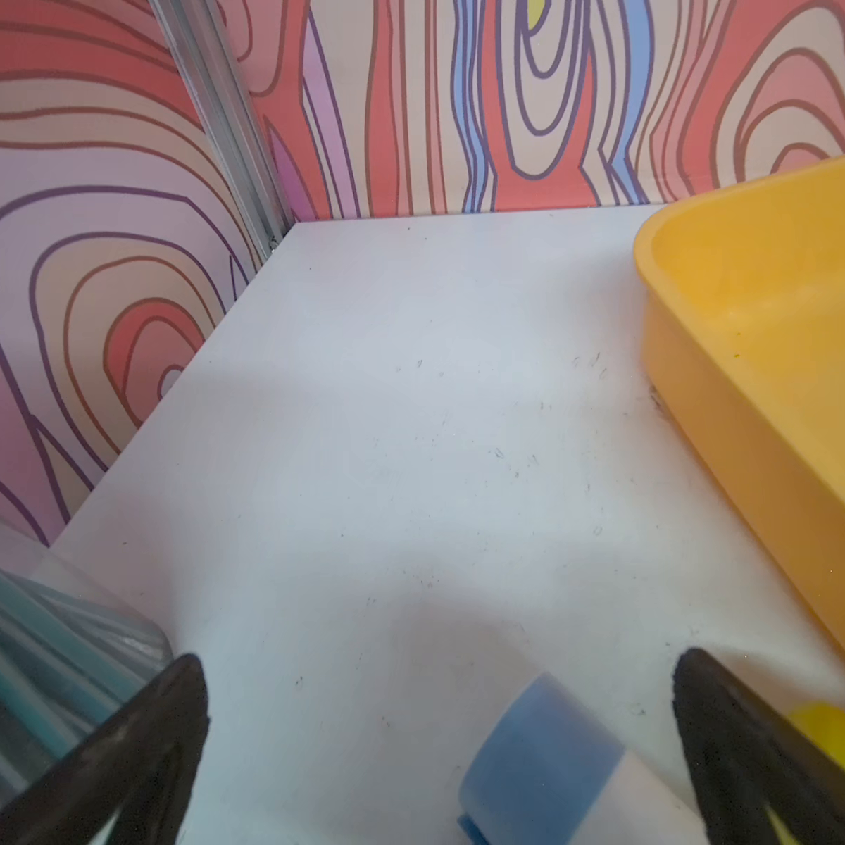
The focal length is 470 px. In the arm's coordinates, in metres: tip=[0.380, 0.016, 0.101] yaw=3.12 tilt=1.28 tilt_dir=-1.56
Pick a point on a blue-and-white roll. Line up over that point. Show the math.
Blue-and-white roll: pixel (539, 747)
Going straight down, the gripper lands at: (460, 758)
Error right in the image ≈ 0.022 m
Error up in the image ≈ -0.001 m
Image right, in the arm's axes = (cos(yaw), sin(yaw)) = (cos(3.12), sin(3.12)) = (-1.000, 0.022)
Image up, in the arm's axes = (-sin(yaw), cos(yaw)) = (-0.022, -1.000)
Move = error right × image right + error up × image up = 0.022 × (-1.000, 0.022) + (-0.001) × (-0.022, -1.000) = (-0.022, 0.001) m
Target = tip + move = (0.380, 0.016) + (-0.022, 0.001) = (0.358, 0.017) m
Length of the move = √((-0.022)² + 0.001²) = 0.022 m
Lined up before the move (within 0.02 m)? 0.022 ≥ 0.02, so no
